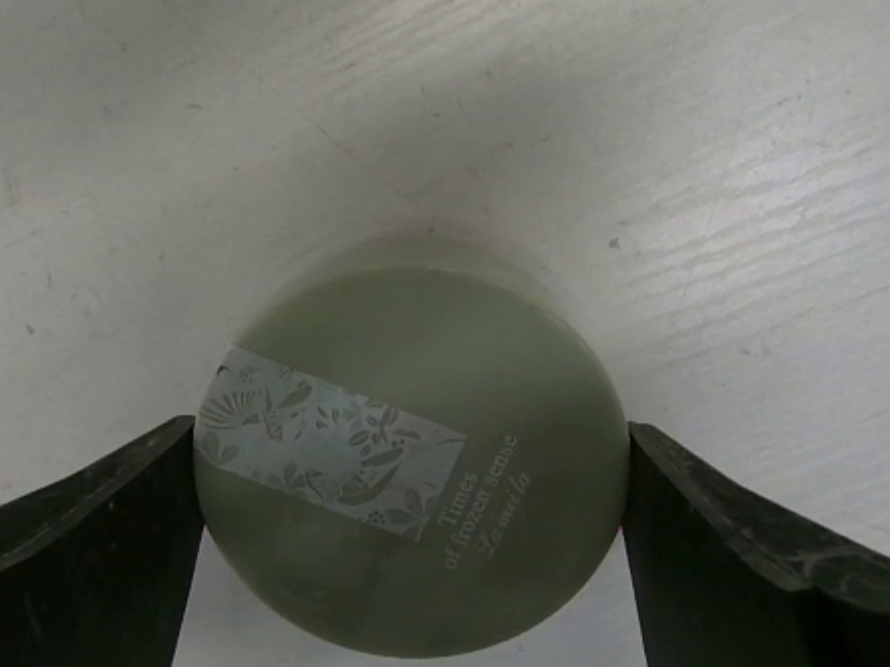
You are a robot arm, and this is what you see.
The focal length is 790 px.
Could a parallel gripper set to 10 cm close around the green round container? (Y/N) Y.
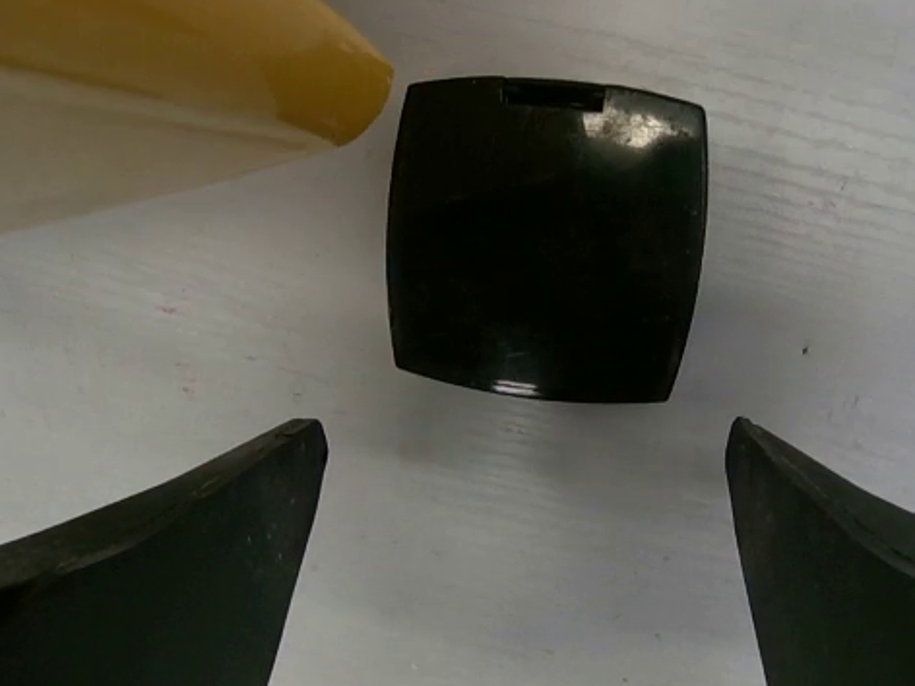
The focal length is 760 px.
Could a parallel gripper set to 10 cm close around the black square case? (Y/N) Y.
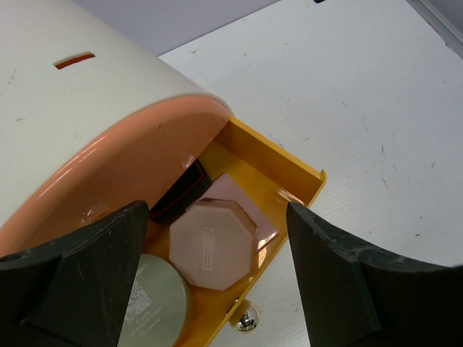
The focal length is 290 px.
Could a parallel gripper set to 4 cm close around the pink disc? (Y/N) N.
